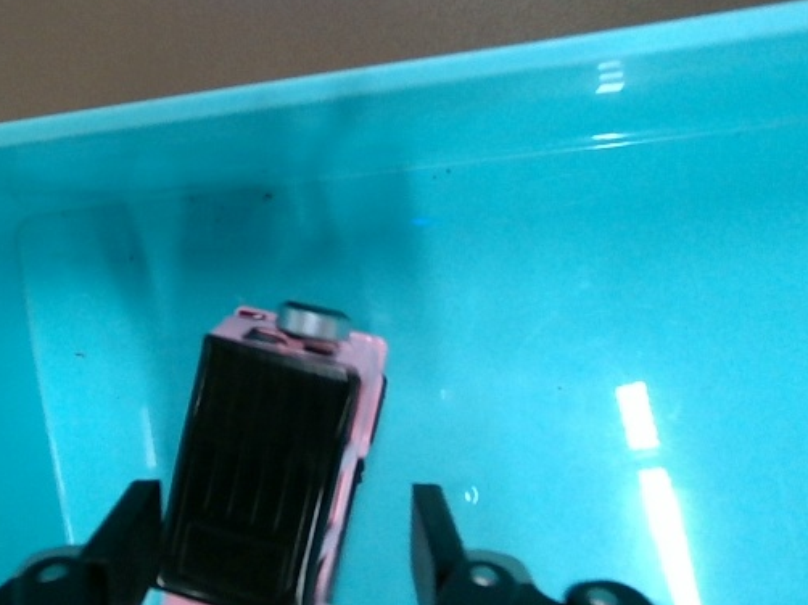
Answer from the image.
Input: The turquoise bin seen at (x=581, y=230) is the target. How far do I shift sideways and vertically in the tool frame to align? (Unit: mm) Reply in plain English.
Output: To center the turquoise bin seen at (x=581, y=230) on the tool axis, the gripper moves 87 mm to the right and 73 mm up.
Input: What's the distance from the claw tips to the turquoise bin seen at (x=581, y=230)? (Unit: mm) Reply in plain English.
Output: The fingertips are 119 mm from the turquoise bin seen at (x=581, y=230).
